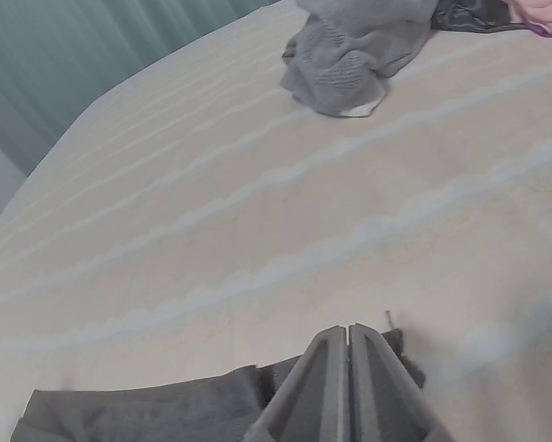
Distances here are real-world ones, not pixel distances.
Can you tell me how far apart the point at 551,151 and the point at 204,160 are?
283mm

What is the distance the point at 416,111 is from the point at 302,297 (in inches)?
6.11

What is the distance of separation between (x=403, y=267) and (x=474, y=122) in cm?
11.5

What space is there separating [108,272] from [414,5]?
382mm

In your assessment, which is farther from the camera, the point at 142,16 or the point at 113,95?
the point at 142,16

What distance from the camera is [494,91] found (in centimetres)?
16.4

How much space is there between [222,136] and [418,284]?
247mm

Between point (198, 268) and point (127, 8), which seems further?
point (127, 8)

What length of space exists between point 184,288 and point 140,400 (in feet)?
0.237

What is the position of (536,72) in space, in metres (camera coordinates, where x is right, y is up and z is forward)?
(0.200, 0.113, 0.153)

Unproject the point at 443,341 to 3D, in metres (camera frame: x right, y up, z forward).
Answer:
(0.065, -0.051, 0.104)

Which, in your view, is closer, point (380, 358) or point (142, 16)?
point (380, 358)

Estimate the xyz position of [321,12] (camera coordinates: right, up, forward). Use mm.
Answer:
(31, 170, 204)

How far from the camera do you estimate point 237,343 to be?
15.1cm

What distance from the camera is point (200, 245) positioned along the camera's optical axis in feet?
0.696

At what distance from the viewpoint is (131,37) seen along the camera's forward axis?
50.49 inches

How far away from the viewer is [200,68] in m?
0.596

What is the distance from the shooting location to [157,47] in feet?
4.331

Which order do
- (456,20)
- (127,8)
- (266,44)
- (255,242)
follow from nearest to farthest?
(255,242) < (456,20) < (266,44) < (127,8)

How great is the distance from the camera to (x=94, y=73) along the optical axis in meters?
1.424

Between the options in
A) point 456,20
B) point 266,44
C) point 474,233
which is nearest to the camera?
point 474,233

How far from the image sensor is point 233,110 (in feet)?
1.108

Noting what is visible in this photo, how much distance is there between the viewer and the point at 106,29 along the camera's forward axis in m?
1.243
